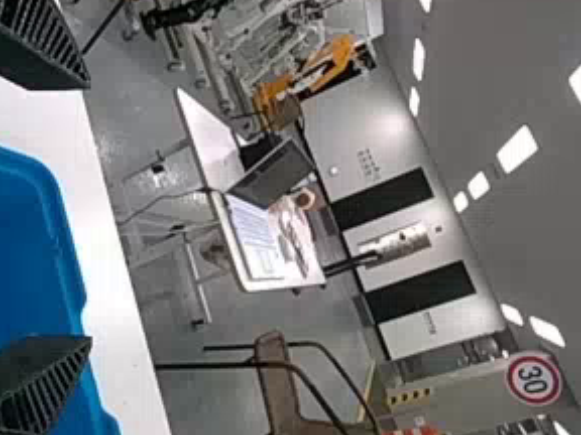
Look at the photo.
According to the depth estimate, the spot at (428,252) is 29.3 ft from the camera.
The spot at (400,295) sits 29.8 ft from the camera.
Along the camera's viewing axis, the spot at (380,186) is 28.9 ft out.
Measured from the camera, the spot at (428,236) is 29.1 ft away.
